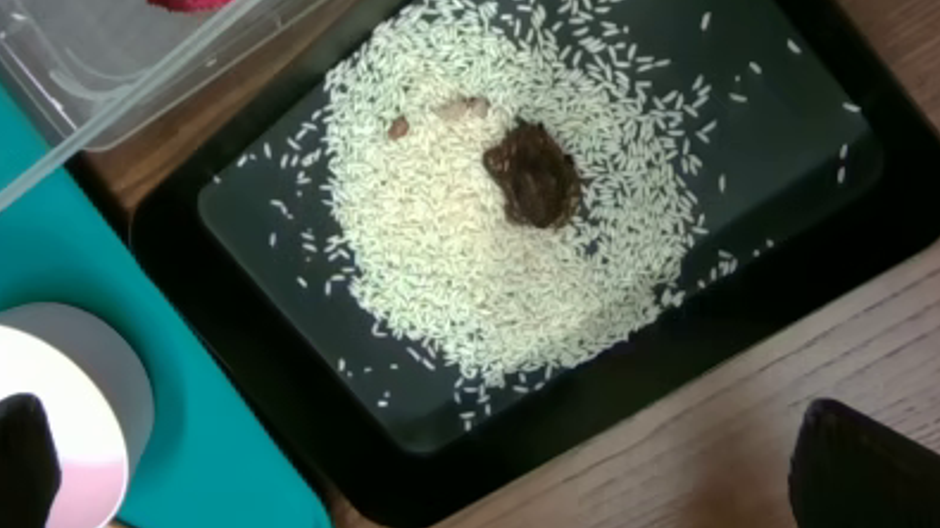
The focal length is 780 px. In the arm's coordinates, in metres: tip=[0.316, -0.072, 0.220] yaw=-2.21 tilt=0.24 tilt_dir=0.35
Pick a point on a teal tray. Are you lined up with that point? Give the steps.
Teal tray: pixel (222, 500)
Spot straight below the gripper: (535, 81)
Offset right in the image: about -0.152 m
Offset up in the image: about -0.234 m
Image right, in the arm's axes = (cos(yaw), sin(yaw)) = (cos(-2.21), sin(-2.21)) = (-0.597, -0.803)
Image up, in the arm's axes = (-sin(yaw), cos(yaw)) = (0.803, -0.597)
Move = offset right * image right + offset up * image up = -0.152 * (-0.597, -0.803) + (-0.234) * (0.803, -0.597) = (-0.097, 0.262) m
New position = tip + move = (0.316, -0.072) + (-0.097, 0.262) = (0.219, 0.190) m
Length of the move = sqrt((-0.097)^2 + 0.262^2) = 0.279 m
Lined up (within 0.02 m)? 0.279 >= 0.02, so no
